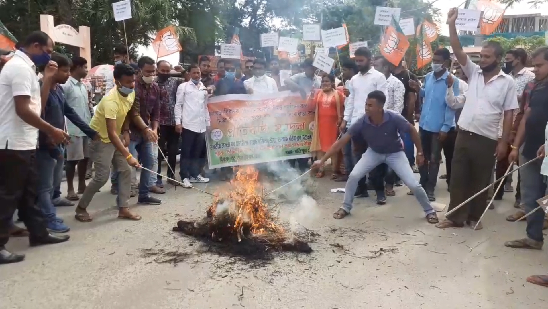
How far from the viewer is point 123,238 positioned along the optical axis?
459 cm

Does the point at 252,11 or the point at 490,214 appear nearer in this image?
the point at 490,214

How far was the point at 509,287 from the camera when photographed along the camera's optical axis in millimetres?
3590

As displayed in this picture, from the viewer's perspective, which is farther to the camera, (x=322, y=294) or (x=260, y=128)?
(x=260, y=128)

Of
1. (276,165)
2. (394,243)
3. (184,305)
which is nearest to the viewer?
(184,305)

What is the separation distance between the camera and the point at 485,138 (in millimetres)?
4887

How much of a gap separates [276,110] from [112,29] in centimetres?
1149

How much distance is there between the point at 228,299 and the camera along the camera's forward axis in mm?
3266

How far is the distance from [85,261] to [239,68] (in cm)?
658

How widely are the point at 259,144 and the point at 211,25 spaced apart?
13641mm

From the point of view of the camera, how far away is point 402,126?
17.8 feet

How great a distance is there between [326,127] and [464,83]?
8.09 ft

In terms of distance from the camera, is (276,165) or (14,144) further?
(276,165)

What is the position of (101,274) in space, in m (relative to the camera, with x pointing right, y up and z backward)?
(-1.56, -1.09, -3.66)

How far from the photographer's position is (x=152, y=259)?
402 centimetres

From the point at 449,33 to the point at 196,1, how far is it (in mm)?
16788

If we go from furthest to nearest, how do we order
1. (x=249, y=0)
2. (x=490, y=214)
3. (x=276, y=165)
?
(x=249, y=0)
(x=276, y=165)
(x=490, y=214)

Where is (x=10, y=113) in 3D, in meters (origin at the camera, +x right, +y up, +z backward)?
(-2.47, 0.38, -3.79)

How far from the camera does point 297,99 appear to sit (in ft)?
25.9

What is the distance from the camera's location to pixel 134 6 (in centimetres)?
1535

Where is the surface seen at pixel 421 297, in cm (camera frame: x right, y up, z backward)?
(123, -120, -338)

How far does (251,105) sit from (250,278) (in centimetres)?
448

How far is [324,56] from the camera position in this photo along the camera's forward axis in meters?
8.09
